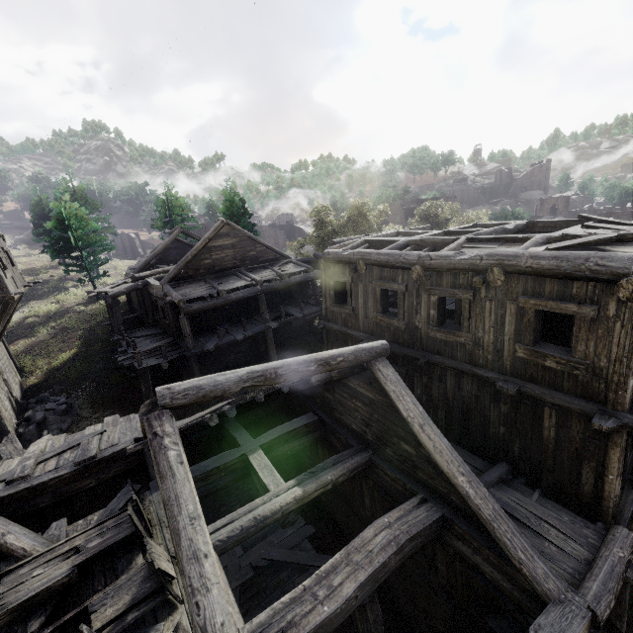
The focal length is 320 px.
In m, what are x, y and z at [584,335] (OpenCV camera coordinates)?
(5.21, 0.38, 6.17)

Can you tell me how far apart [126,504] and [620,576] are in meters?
9.44

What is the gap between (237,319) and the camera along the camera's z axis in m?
20.2

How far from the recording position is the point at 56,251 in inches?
1131

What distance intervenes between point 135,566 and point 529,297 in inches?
361

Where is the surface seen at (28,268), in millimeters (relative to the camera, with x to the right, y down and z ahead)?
(-40679, -6768, 44656)

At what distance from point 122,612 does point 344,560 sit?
354 centimetres

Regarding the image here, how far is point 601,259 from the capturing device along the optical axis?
5.74 metres

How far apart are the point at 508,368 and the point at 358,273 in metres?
5.40

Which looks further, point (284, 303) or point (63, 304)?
point (63, 304)

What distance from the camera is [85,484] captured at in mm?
8648

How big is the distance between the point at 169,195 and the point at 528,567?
4657 cm

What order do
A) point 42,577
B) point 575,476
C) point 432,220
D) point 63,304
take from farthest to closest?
point 63,304 > point 432,220 > point 575,476 > point 42,577

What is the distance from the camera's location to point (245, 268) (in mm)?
20156

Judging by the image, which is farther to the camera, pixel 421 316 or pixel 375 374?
pixel 421 316

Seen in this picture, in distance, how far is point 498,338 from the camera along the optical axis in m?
7.57

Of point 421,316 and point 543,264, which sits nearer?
point 543,264

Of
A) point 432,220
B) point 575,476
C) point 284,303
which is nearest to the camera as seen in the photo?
point 575,476

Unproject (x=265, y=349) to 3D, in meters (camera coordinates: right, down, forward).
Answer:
(-3.48, 2.27, 21.64)

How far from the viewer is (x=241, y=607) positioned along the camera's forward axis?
9.38 metres

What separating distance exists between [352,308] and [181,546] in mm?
8710

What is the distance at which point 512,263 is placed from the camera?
22.5 feet

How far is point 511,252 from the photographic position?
697 cm
